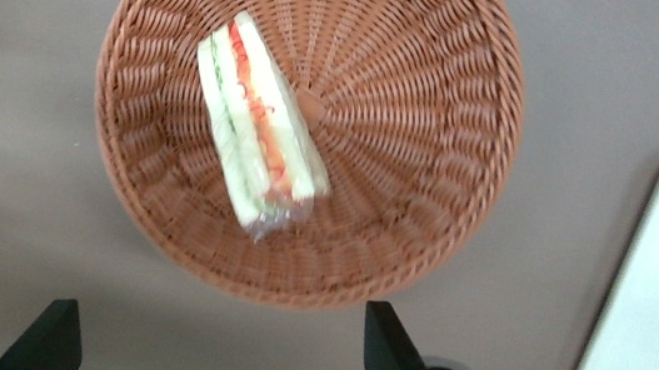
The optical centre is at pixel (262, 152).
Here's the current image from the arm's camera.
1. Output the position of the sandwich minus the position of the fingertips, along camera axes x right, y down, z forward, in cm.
1.0, -6.7, 12.6
